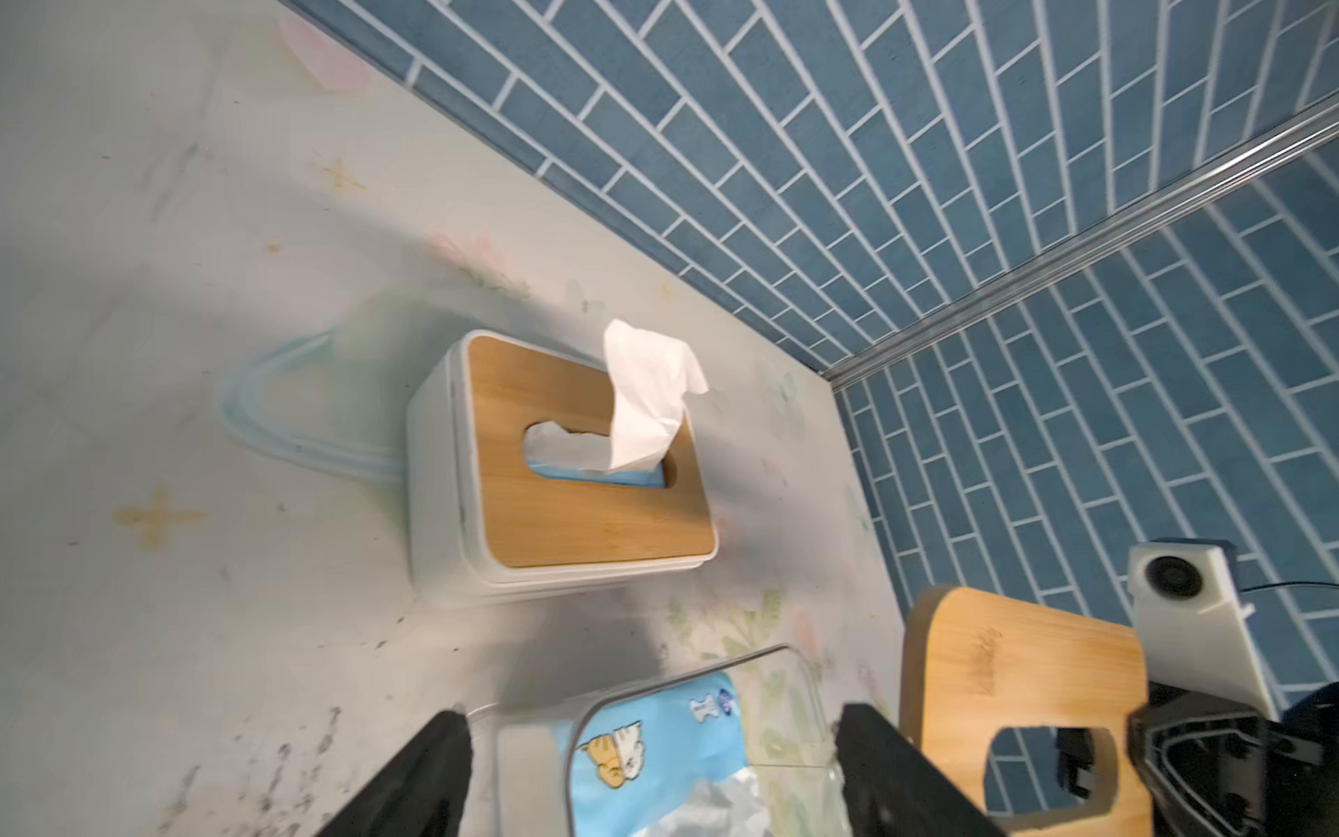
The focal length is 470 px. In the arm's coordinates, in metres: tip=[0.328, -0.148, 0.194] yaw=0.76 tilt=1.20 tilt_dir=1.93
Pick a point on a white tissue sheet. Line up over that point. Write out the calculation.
White tissue sheet: pixel (722, 809)
Spot straight below the gripper: (357, 744)
Offset right in the image ≈ 0.165 m
Offset up in the image ≈ -0.026 m
Image right, in the arm's axes = (cos(yaw), sin(yaw)) = (cos(0.76), sin(0.76)) = (0.725, 0.689)
Image up, in the arm's axes = (-sin(yaw), cos(yaw)) = (-0.689, 0.725)
Move = offset right × image right + offset up × image up = 0.165 × (0.725, 0.689) + (-0.026) × (-0.689, 0.725) = (0.138, 0.095) m
New position = tip + move = (0.328, -0.148) + (0.138, 0.095) = (0.466, -0.053) m
Distance to move = √(0.138² + 0.095²) = 0.168 m
Lined up before moving (within 0.02 m)? 0.168 ≥ 0.02, so no
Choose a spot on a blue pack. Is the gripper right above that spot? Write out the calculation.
Blue pack: pixel (657, 742)
Spot straight below the gripper: (357, 744)
Offset right in the image ≈ 0.116 m
Offset up in the image ≈ 0.002 m
Image right, in the arm's axes = (cos(yaw), sin(yaw)) = (cos(0.76), sin(0.76)) = (0.725, 0.689)
Image up, in the arm's axes = (-sin(yaw), cos(yaw)) = (-0.689, 0.725)
Move = offset right × image right + offset up × image up = 0.116 × (0.725, 0.689) + 0.002 × (-0.689, 0.725) = (0.083, 0.081) m
New position = tip + move = (0.328, -0.148) + (0.083, 0.081) = (0.411, -0.067) m
Distance to move = √(0.083² + 0.081²) = 0.116 m
Lined up (within 0.02 m)? 0.116 ≥ 0.02, so no
